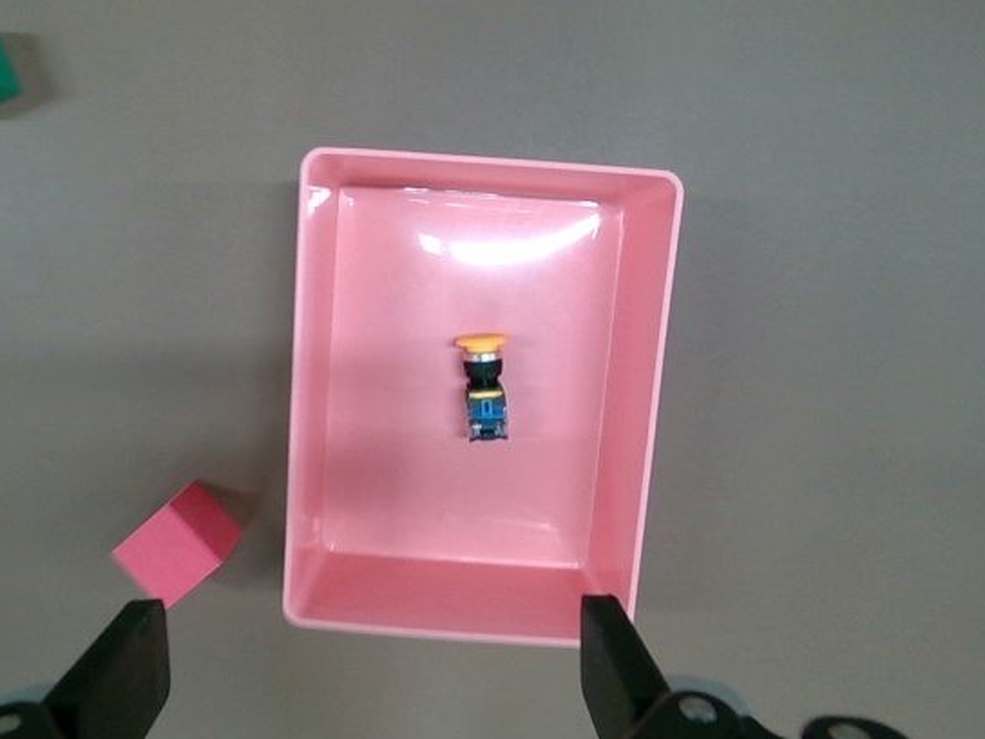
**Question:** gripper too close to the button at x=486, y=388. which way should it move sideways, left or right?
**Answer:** Left.

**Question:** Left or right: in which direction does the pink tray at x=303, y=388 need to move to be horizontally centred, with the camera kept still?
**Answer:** Right.

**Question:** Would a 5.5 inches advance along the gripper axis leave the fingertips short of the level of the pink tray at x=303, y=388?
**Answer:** Yes.

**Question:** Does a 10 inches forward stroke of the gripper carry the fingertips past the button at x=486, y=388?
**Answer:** No.

